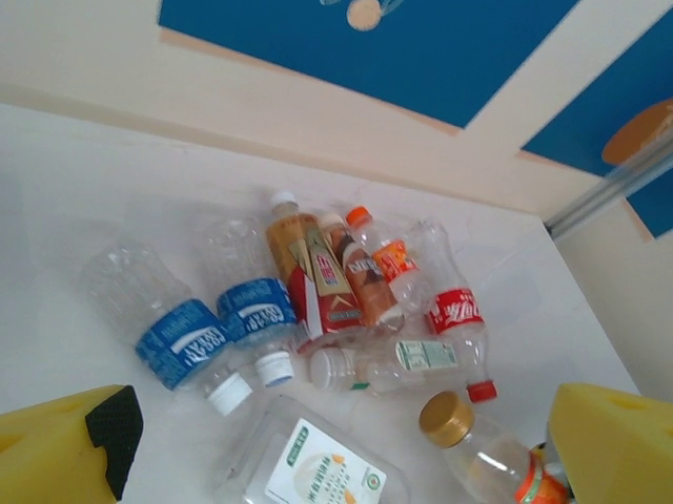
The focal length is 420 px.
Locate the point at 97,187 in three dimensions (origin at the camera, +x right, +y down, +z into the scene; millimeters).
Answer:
(-242, -65, 413)

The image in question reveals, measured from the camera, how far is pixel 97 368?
32.5 cm

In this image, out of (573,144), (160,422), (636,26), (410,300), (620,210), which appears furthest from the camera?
(620,210)

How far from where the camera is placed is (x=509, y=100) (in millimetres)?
569

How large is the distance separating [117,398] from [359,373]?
0.319 metres

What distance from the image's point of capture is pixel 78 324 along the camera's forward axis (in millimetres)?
336

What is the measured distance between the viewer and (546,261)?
758mm

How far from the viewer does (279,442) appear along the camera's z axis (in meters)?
0.308

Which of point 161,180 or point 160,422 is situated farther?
point 161,180

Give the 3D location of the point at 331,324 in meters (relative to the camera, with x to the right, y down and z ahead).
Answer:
(-0.005, 0.067, 0.376)

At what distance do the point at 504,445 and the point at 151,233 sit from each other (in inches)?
14.45

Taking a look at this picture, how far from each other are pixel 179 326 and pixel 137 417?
229 millimetres

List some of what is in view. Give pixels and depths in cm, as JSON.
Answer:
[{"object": "white-label bottle", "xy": [324, 476], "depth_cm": 31.0}]

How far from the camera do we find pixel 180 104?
47.3 cm

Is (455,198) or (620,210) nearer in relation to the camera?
(455,198)

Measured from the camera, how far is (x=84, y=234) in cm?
38.0

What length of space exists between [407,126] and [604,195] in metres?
0.481

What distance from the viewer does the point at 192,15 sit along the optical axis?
15.60 inches
